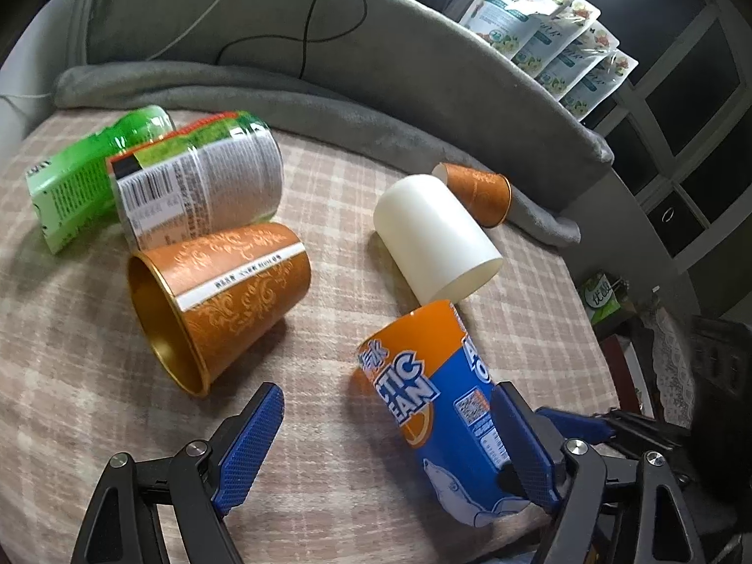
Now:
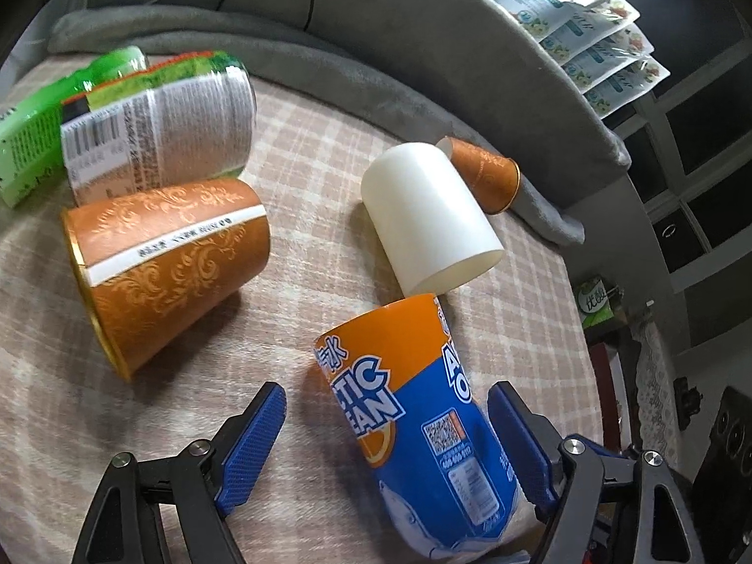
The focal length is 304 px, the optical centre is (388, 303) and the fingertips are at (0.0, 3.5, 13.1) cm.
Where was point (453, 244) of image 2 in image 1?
[458, 259]
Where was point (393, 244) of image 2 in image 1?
[407, 265]
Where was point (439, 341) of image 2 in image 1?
[458, 335]
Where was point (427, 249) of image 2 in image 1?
[436, 266]
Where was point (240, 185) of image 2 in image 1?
[280, 227]
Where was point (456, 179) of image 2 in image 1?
[454, 202]
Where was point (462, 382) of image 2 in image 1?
[482, 366]
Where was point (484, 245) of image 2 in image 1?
[485, 256]
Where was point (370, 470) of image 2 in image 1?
[413, 452]
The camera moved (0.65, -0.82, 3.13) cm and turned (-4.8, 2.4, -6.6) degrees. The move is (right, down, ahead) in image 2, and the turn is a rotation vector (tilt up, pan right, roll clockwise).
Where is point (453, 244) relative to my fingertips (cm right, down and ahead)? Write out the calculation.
In image 1: (458, 259)
Lens distortion: small
Without the rotation = (458, 259) rotated by (4.8, -2.4, 6.6) degrees = (452, 241)
Disparity in y = 241 − 244 = -3 px, too small to triangulate
Depth ≈ 16.2 cm
Right of the camera = (x − centre x) × depth / focal length = (453 − 388) × 16.2 / 304 = 3.5 cm
Down from the camera = (y − centre y) × depth / focal length = (244 − 303) × 16.2 / 304 = -3.1 cm
Offset = (right, down, depth) − fingertips = (3.5, -3.1, 16.2) − (0.0, 3.5, 13.1) = (3.5, -6.6, 3.1) cm
Between the fingers? no
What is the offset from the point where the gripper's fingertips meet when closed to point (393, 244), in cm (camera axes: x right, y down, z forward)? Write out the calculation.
In image 1: (407, 265)
Lens distortion: small
Without the rotation = (407, 265) rotated by (4.8, -2.4, 6.6) degrees = (400, 241)
Disparity in x = 400 − 393 = 7 px, too small to triangulate
Depth ≈ 18.6 cm
Right of the camera = (x − centre x) × depth / focal length = (393 − 388) × 18.6 / 304 = 0.3 cm
Down from the camera = (y − centre y) × depth / focal length = (244 − 303) × 18.6 / 304 = -3.6 cm
Offset = (right, down, depth) − fingertips = (0.3, -3.6, 18.6) − (0.0, 3.5, 13.1) = (0.3, -7.1, 5.5) cm
Between the fingers? no
